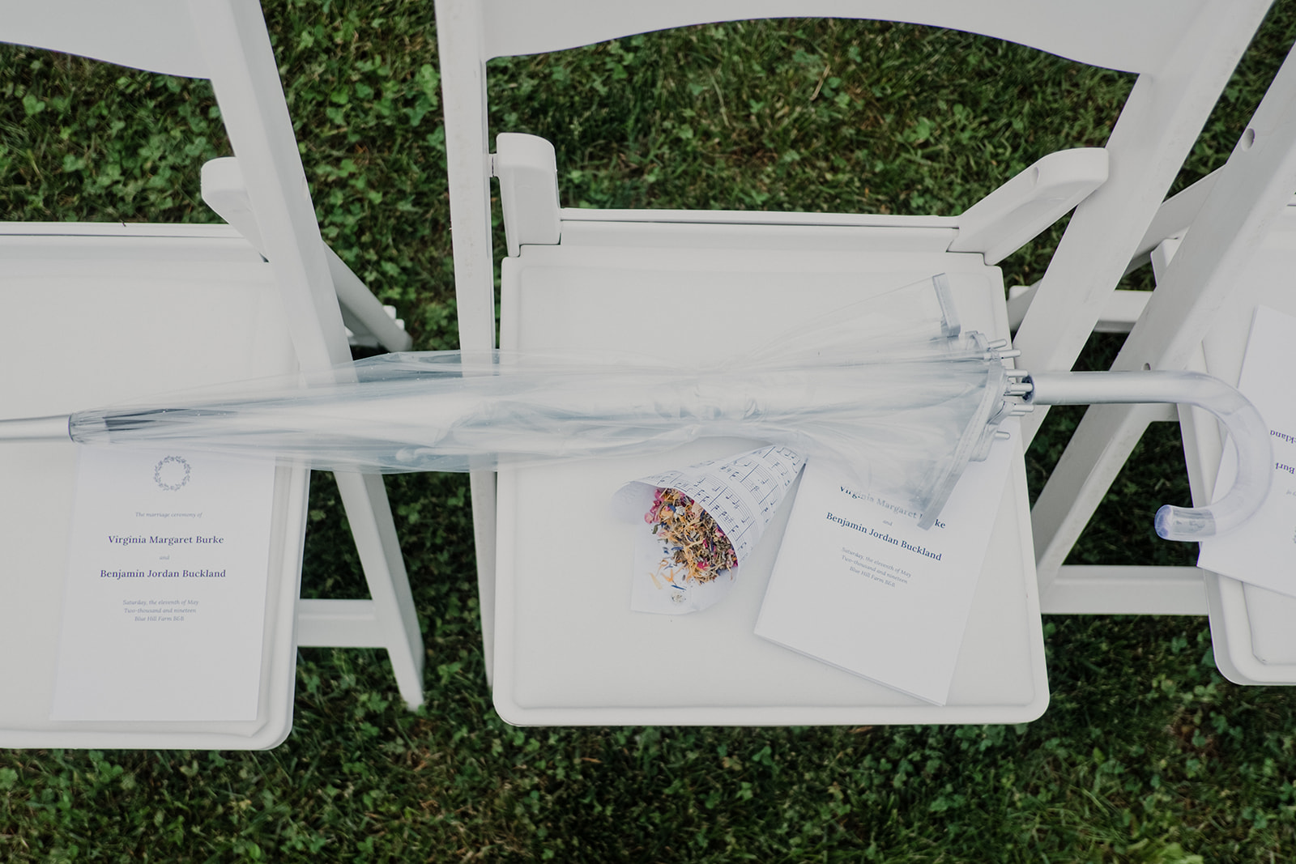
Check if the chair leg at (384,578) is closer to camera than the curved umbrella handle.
No
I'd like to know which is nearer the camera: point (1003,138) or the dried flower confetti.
The dried flower confetti
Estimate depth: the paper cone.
33.5 in
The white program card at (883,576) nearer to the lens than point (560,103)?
Yes
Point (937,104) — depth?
59.5 in
